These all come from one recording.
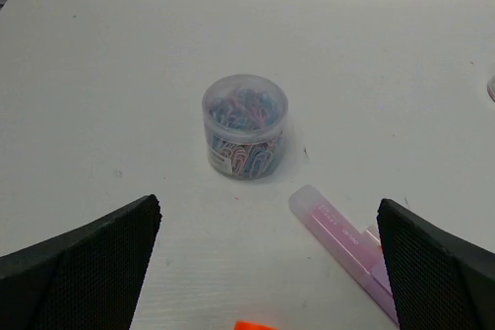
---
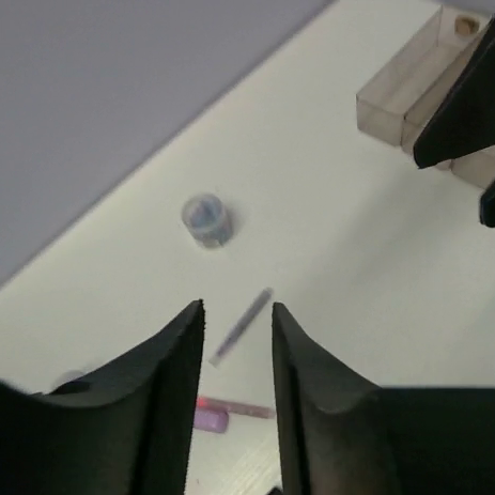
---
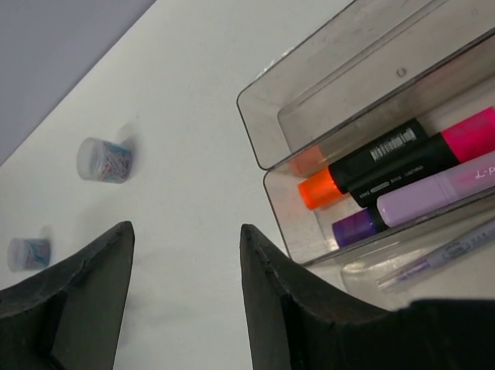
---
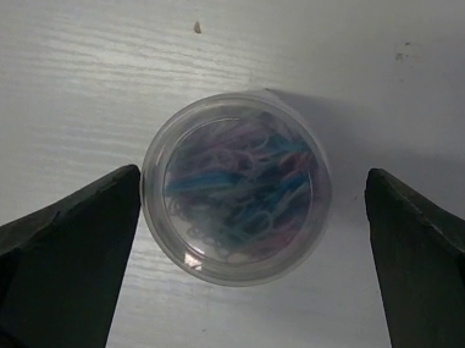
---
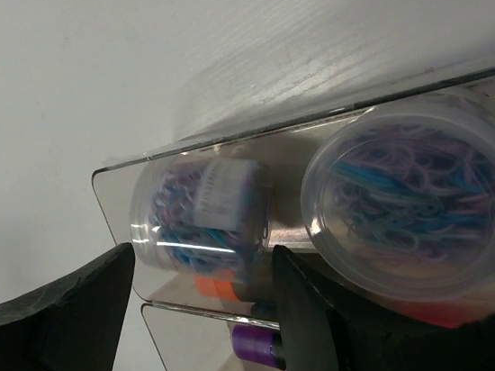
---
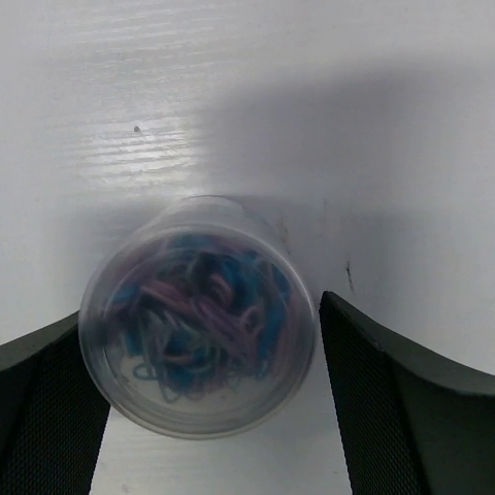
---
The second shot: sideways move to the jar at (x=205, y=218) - 6.2 centimetres left.
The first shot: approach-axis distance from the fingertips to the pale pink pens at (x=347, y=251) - 3.1 centimetres.
